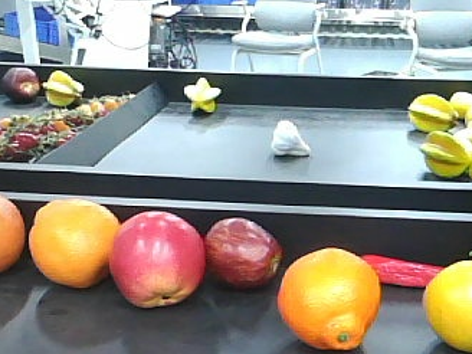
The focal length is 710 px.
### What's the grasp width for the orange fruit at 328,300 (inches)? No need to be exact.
4

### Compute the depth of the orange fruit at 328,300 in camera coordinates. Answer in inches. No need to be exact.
23

